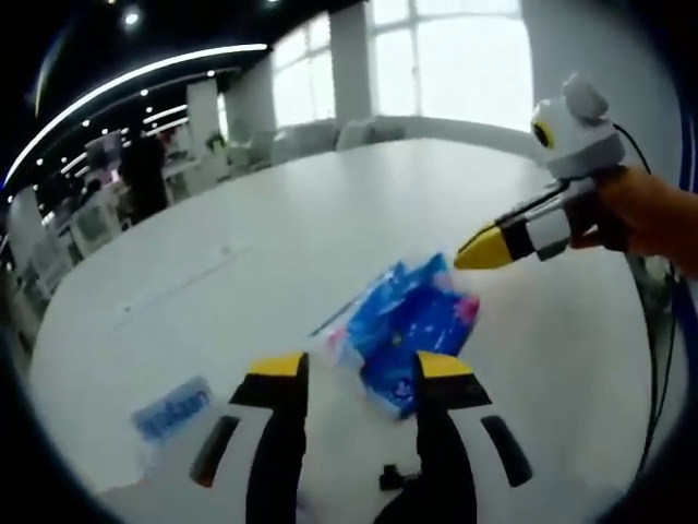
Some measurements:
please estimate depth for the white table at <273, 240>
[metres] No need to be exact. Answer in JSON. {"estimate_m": 0.3}
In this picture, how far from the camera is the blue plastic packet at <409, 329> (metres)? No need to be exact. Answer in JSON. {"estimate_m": 0.2}
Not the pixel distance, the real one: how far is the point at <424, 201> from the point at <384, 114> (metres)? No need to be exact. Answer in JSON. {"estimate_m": 2.4}
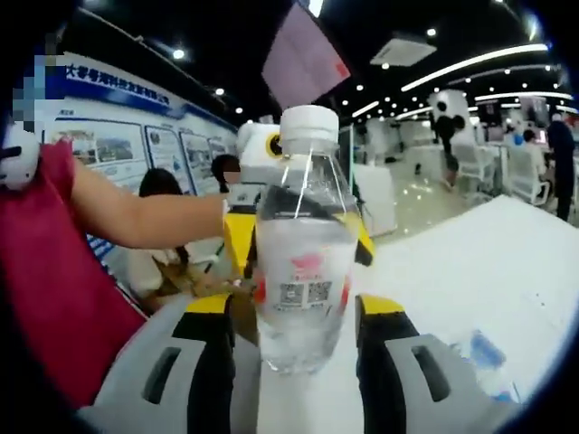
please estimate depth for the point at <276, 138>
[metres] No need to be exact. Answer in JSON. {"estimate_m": 0.2}
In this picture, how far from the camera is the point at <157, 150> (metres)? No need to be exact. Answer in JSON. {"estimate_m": 1.7}
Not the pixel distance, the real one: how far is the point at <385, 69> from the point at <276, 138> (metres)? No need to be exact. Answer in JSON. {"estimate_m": 4.4}
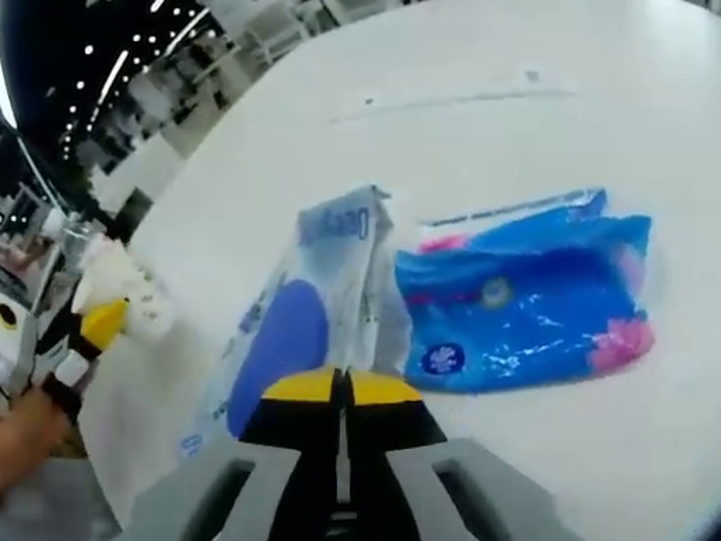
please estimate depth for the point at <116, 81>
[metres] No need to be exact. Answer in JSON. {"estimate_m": 3.1}
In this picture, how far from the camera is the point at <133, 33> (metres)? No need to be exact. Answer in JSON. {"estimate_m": 2.8}
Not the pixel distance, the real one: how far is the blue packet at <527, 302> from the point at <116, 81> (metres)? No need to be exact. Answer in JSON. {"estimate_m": 6.1}
